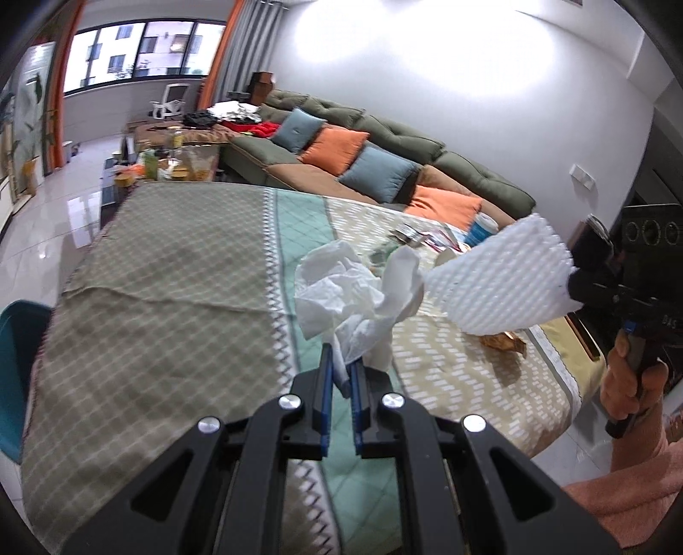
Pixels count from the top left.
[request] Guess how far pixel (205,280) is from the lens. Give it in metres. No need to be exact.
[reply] 0.21
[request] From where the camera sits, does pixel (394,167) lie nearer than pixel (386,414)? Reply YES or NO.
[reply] NO
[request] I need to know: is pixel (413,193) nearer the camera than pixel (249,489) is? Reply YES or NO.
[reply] NO
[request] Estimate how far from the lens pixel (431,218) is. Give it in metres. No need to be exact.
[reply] 1.27
